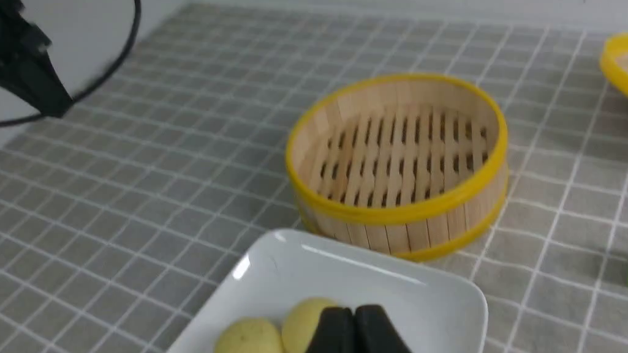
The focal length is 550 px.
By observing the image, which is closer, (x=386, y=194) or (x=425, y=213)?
(x=425, y=213)

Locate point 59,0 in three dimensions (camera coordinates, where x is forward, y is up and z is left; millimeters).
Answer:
(943, 287, 416)

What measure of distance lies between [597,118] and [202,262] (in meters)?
0.457

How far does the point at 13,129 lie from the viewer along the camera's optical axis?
2.847 ft

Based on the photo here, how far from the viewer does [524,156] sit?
0.590 meters

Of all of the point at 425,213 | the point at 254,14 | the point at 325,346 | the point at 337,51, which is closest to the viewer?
the point at 325,346

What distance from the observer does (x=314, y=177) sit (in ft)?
1.895

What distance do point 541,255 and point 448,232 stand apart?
8.4 centimetres

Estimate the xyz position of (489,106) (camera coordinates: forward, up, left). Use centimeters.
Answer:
(55.9, 7.0, -17.7)

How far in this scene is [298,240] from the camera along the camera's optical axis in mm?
532

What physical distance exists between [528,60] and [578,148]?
19.0 centimetres

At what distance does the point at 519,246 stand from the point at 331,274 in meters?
0.173

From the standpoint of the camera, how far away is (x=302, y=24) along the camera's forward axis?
960 millimetres

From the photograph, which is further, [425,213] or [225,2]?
[225,2]

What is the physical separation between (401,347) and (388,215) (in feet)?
1.271

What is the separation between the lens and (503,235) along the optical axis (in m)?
0.515

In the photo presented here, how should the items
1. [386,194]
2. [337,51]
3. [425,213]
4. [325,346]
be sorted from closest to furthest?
[325,346] < [425,213] < [386,194] < [337,51]

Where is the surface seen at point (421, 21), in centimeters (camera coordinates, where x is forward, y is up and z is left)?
(88.0, 24.3, -16.8)

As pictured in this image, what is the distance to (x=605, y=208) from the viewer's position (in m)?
0.513

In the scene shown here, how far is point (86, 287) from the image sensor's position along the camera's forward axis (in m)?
0.580

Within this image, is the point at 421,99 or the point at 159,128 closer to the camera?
the point at 421,99

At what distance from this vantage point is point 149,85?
35.67 inches

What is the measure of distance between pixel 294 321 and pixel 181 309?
0.469 ft
